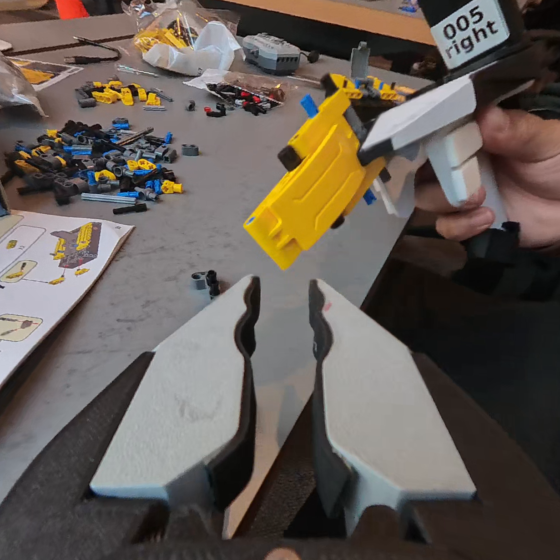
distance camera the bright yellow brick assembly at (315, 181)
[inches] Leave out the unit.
5.9
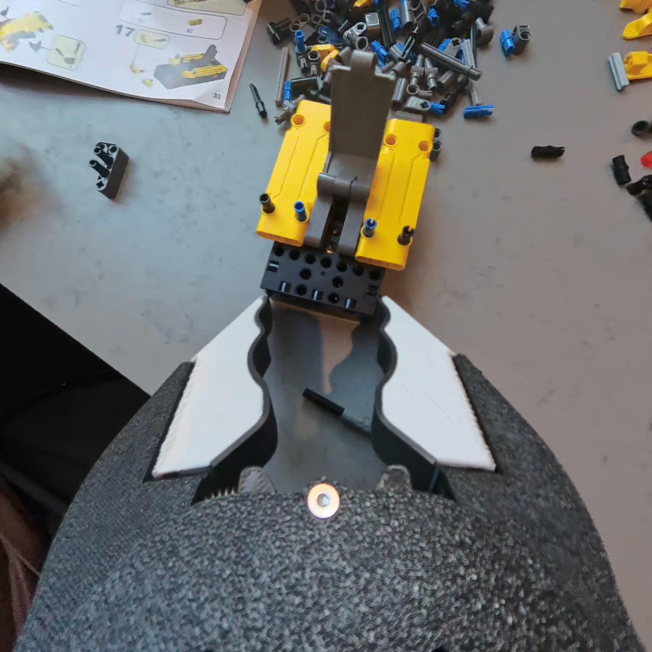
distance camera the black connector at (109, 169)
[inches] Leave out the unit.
6.4
